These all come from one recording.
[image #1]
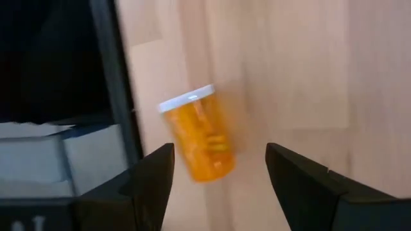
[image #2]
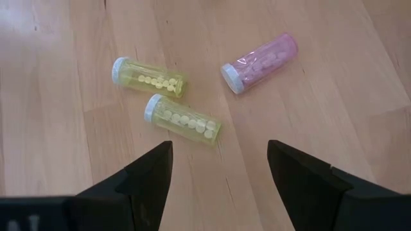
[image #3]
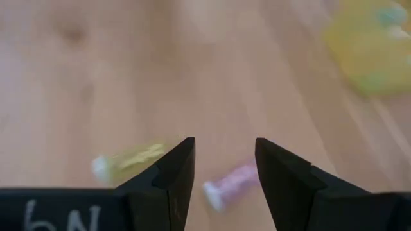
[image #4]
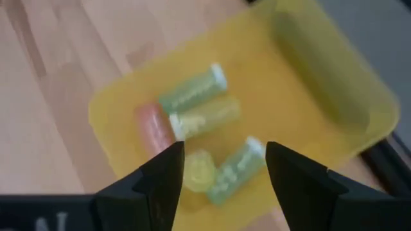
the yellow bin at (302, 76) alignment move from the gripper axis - right 8.6cm and up 2.0cm
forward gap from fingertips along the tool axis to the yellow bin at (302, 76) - 11.3cm
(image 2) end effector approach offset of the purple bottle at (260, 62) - 7.5cm
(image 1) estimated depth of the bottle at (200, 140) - 15.5cm
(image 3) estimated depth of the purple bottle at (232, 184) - 18.6cm
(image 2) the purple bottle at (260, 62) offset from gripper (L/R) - right 3.3cm
